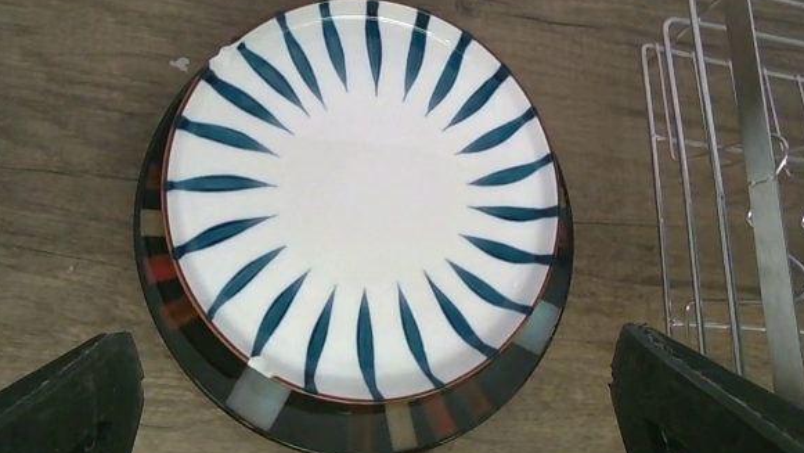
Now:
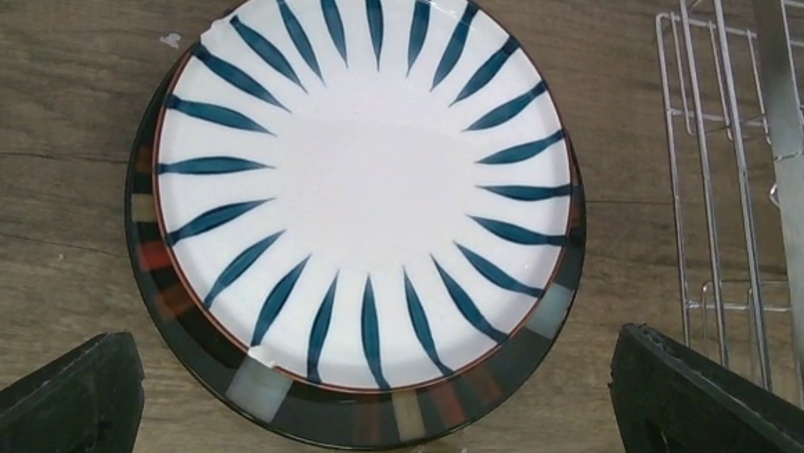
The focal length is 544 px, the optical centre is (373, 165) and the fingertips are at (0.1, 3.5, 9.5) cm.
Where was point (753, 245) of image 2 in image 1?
[730, 266]
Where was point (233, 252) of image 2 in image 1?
[235, 266]
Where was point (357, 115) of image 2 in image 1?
[356, 137]
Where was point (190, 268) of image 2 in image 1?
[194, 280]
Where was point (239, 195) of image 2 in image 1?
[242, 212]
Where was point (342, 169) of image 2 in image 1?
[341, 189]
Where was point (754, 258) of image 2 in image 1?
[731, 278]
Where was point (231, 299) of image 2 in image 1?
[233, 311]
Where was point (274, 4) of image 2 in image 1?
[279, 32]
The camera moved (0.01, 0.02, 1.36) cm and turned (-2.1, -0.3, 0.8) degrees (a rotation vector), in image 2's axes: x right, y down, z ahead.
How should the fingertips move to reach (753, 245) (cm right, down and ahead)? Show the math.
Match in image 1: (730, 266)
Lens distortion: small
Corrected for the turn = (730, 266) rotated by (2.1, 0.3, -0.8) degrees = (733, 241)
Parallax in x = 733 - 753 = -20 px
Pixels from centre = 733 - 373 = 360 px
Depth = (focal length · move right - pixels from centre · move ahead) / parallax = (544 · 0.01 - 360 · 1.36) / (-20) = (5.44 - 489.6) / (-20) = -484.16 / (-20) = 24.2 cm
Right of the camera ≈ 17.1 cm
Down from the camera ≈ 3.6 cm
From the fingertips = (right, down, depth) - fingertips = (17.1, 3.6, 24.2) - (0.1, 3.5, 9.5) = (17.0, 0.1, 14.7) cm
If I closed now, would that point be between the fingertips? no
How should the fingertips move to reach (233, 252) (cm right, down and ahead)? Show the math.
Match in image 1: (235, 266)
Lens distortion: small
Corrected for the turn = (235, 266) rotated by (2.1, 0.3, -0.8) degrees = (240, 247)
Parallax in x = 240 - 233 = 7 px, too small to triangulate
Depth by eye ≈ 24.0 cm
Right of the camera = (x - centre x) · depth / focal length = (233 - 373) · 24.0 / 544 = -6.2 cm
Down from the camera = (y - centre y) · depth / focal length = (252 - 165) · 24.0 / 544 = 3.8 cm
From the fingertips = (right, down, depth) - fingertips = (-6.2, 3.8, 24.0) - (0.1, 3.5, 9.5) = (-6.3, 0.3, 14.5) cm
If I closed now, would that point be between the fingertips? no
